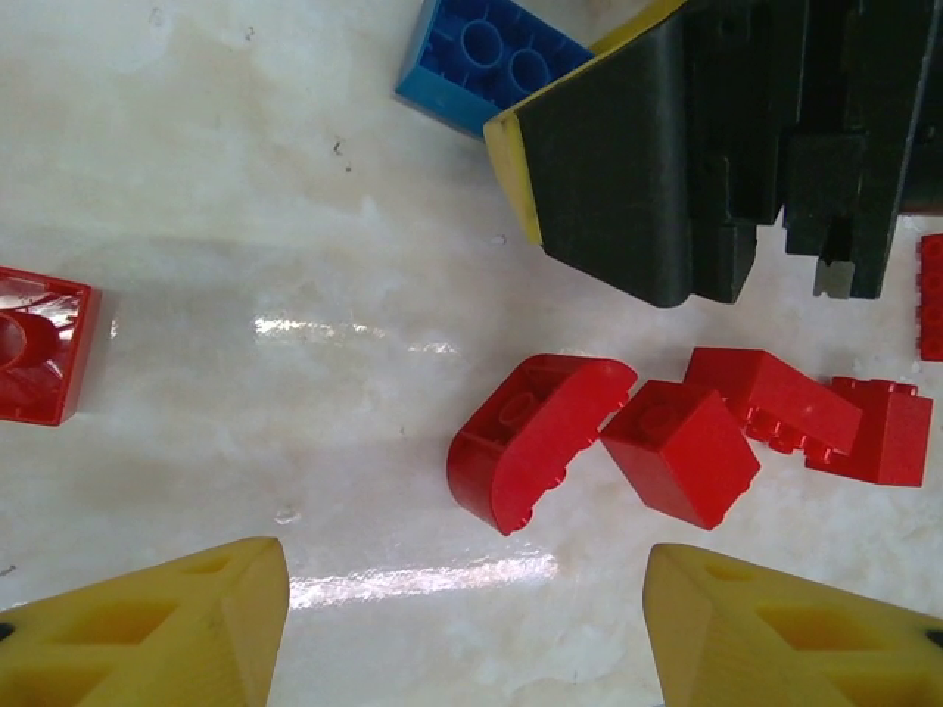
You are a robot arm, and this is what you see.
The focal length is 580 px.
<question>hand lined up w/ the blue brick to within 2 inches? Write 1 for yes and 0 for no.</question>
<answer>0</answer>
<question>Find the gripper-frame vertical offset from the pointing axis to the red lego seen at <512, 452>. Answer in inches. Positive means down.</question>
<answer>1</answer>
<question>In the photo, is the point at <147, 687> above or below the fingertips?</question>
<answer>below</answer>
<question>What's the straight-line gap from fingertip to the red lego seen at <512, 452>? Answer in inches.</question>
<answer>3</answer>
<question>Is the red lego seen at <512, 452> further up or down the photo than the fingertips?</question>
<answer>up</answer>
